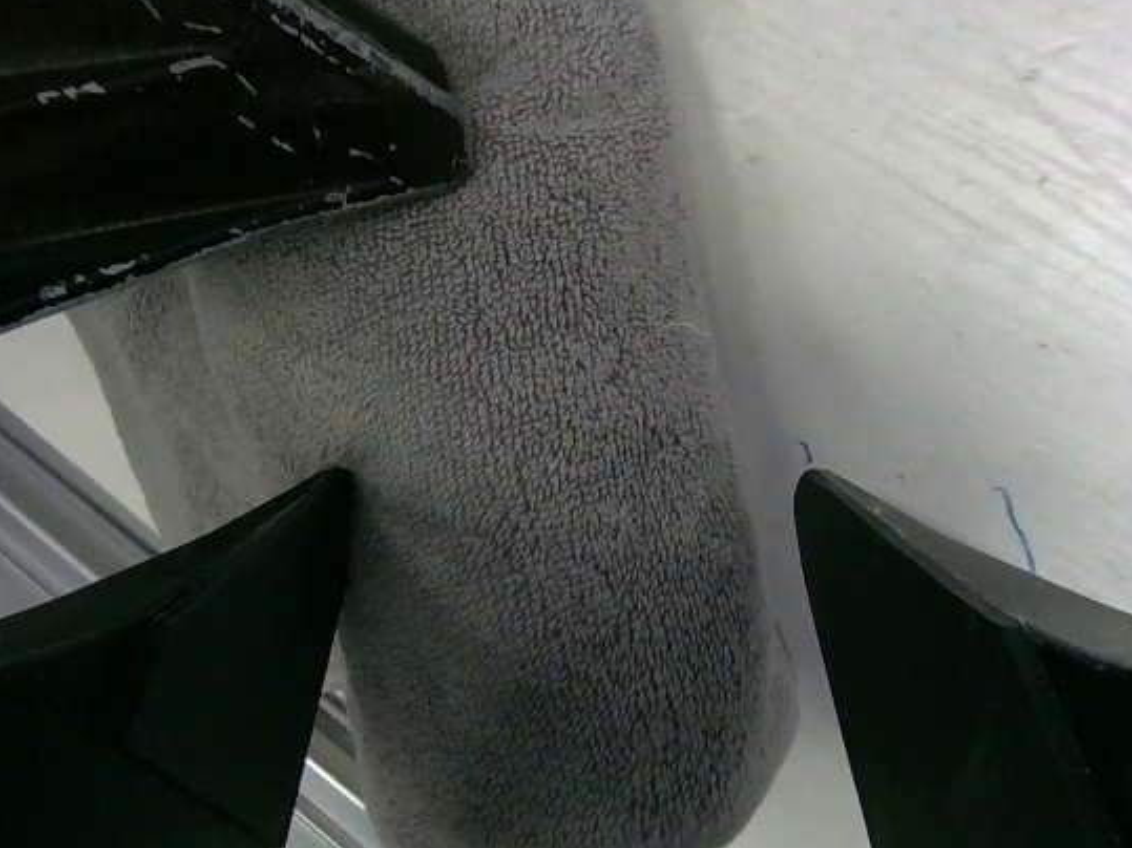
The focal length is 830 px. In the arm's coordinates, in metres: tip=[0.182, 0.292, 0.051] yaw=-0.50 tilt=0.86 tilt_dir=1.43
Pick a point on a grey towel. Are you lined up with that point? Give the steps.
Grey towel: at (568, 670)
Spot straight below the gripper: (574, 490)
Offset right in the image ≈ 0.007 m
Offset up in the image ≈ -0.025 m
Image right, in the arm's axes = (cos(yaw), sin(yaw)) = (cos(-0.50), sin(-0.50)) = (0.878, -0.479)
Image up, in the arm's axes = (-sin(yaw), cos(yaw)) = (0.479, 0.878)
Move = offset right × image right + offset up × image up = 0.007 × (0.878, -0.479) + (-0.025) × (0.479, 0.878) = (-0.006, -0.025) m
Goal = tip + move = (0.182, 0.292) + (-0.006, -0.025) = (0.176, 0.267) m
Distance to move = √((-0.006)² + (-0.025)²) = 0.026 m
Lined up (within 0.02 m)? 0.026 ≥ 0.02, so no
